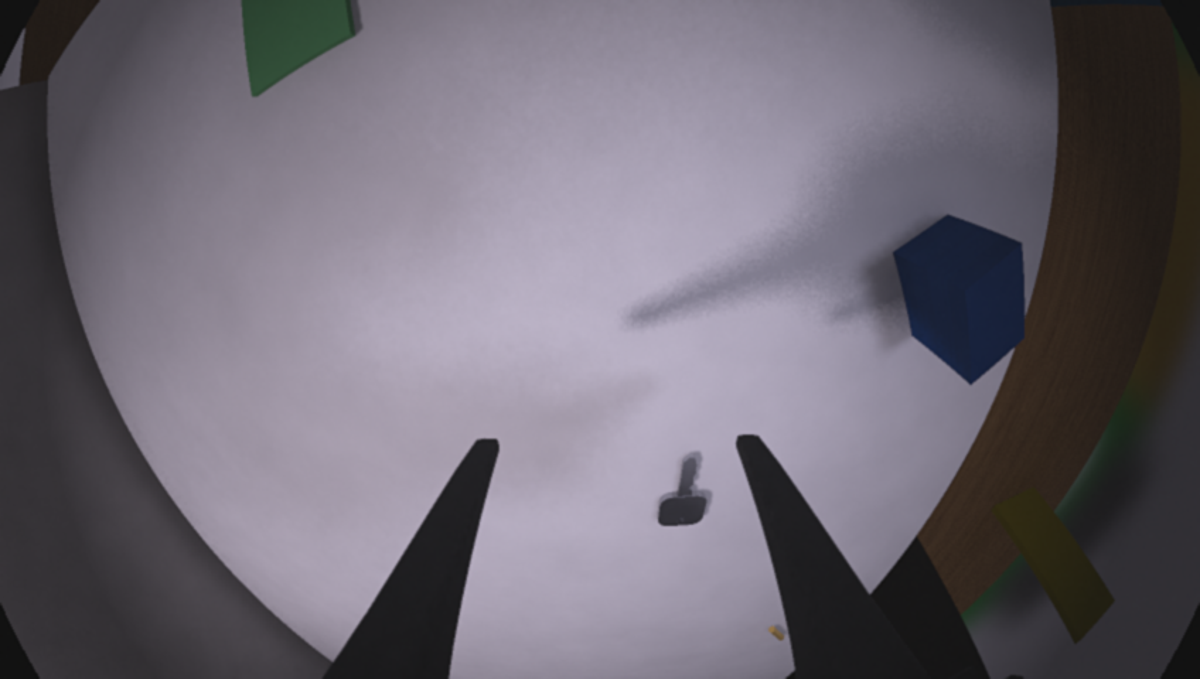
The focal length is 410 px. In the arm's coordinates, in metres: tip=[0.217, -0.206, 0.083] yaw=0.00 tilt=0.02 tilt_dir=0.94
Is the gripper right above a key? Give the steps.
Key: at (684, 500)
Spot straight below the gripper: (613, 358)
Offset right in the image ~ 0.033 m
Offset up in the image ~ -0.074 m
Image right, in the arm's axes = (cos(yaw), sin(yaw)) = (cos(0.00), sin(0.00)) = (1.000, 0.000)
Image up, in the arm's axes = (-sin(yaw), cos(yaw)) = (0.000, 1.000)
Move = offset right * image right + offset up * image up = 0.033 * (1.000, 0.000) + (-0.074) * (0.000, 1.000) = (0.033, -0.074) m
Target = tip + move = (0.217, -0.206) + (0.033, -0.074) = (0.250, -0.280) m
Length of the move = sqrt(0.033**2 + (-0.074)**2) = 0.081 m
Lined up (within 0.02 m)? 0.081 >= 0.02, so no
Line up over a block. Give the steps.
Block: at (964, 293)
Spot straight below the gripper: (613, 358)
Offset right in the image ~ 0.109 m
Offset up in the image ~ 0.043 m
Image right, in the arm's axes = (cos(yaw), sin(yaw)) = (cos(0.00), sin(0.00)) = (1.000, 0.000)
Image up, in the arm's axes = (-sin(yaw), cos(yaw)) = (0.000, 1.000)
Move = offset right * image right + offset up * image up = 0.109 * (1.000, 0.000) + 0.043 * (0.000, 1.000) = (0.109, 0.043) m
Target = tip + move = (0.217, -0.206) + (0.109, 0.043) = (0.326, -0.163) m
Length of the move = sqrt(0.109**2 + 0.043**2) = 0.117 m
Already lined up (within 0.02 m)? 0.117 >= 0.02, so no
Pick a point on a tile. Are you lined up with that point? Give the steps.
Tile: at (290, 36)
Spot straight below the gripper: (613, 358)
Offset right in the image ~ -0.111 m
Offset up in the image ~ 0.131 m
Image right, in the arm's axes = (cos(yaw), sin(yaw)) = (cos(0.00), sin(0.00)) = (1.000, 0.000)
Image up, in the arm's axes = (-sin(yaw), cos(yaw)) = (0.000, 1.000)
Move = offset right * image right + offset up * image up = -0.111 * (1.000, 0.000) + 0.131 * (0.000, 1.000) = (-0.111, 0.131) m
Target = tip + move = (0.217, -0.206) + (-0.111, 0.131) = (0.106, -0.075) m
Length of the move = sqrt((-0.111)**2 + 0.131**2) = 0.172 m
Lined up (within 0.02 m)? 0.172 >= 0.02, so no
